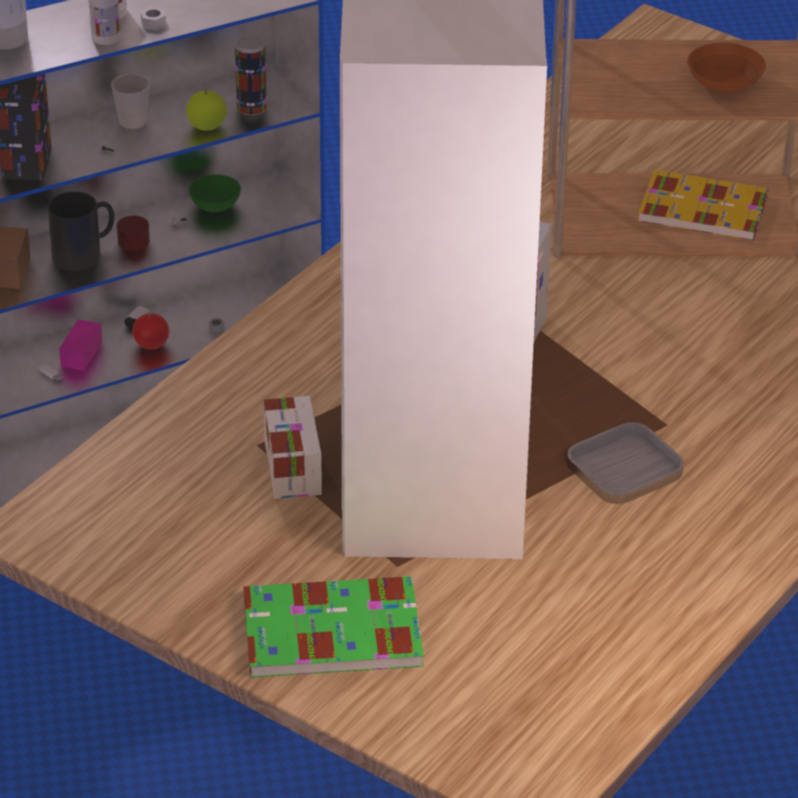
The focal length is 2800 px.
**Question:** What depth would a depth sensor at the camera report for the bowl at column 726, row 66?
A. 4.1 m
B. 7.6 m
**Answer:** A.

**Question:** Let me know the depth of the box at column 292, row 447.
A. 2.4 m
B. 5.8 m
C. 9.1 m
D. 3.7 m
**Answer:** D.

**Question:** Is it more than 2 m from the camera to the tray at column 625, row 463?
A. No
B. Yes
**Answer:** B.

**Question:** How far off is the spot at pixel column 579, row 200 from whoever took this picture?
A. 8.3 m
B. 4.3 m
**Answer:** B.

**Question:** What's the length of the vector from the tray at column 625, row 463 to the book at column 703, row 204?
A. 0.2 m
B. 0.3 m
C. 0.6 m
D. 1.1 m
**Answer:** C.

